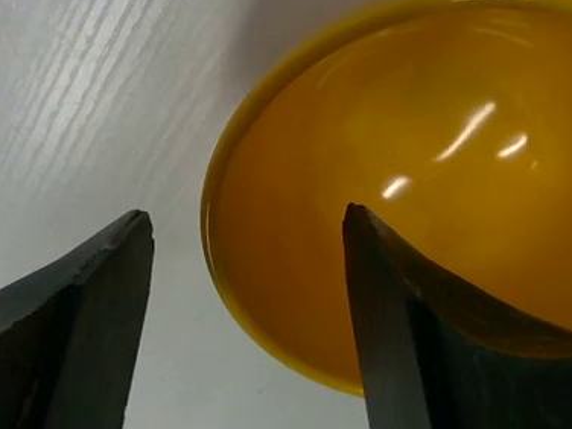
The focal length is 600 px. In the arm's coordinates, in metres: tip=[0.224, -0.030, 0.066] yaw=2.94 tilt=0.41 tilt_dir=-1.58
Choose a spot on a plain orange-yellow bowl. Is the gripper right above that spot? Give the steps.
Plain orange-yellow bowl: pixel (534, 139)
Where the gripper would land: (252, 201)
Gap right in the picture ≈ 0.078 m
Gap up in the picture ≈ 0.008 m
Picture right, in the arm's axes = (cos(yaw), sin(yaw)) = (cos(2.94), sin(2.94)) = (-0.980, 0.200)
Picture up, in the arm's axes = (-sin(yaw), cos(yaw)) = (-0.200, -0.980)
Move = gap right * picture right + gap up * picture up = 0.078 * (-0.980, 0.200) + 0.008 * (-0.200, -0.980) = (-0.078, 0.008) m
Goal = tip + move = (0.224, -0.030) + (-0.078, 0.008) = (0.146, -0.022) m
Length of the move = sqrt((-0.078)^2 + 0.008^2) = 0.078 m
Lined up (within 0.02 m)? 0.078 >= 0.02, so no
